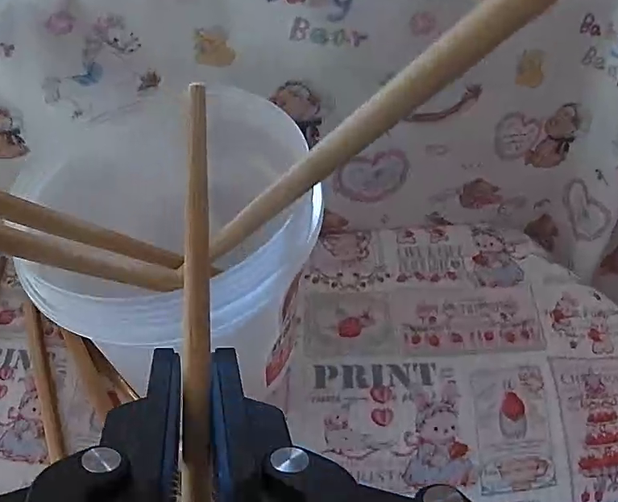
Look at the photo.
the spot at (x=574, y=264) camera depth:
25 cm
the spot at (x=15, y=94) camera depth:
17 cm
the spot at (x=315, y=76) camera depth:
18 cm
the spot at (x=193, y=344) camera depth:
11 cm
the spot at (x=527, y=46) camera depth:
18 cm
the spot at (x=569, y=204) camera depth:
24 cm
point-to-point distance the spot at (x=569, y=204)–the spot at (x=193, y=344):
22 cm
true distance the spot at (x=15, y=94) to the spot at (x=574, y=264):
29 cm
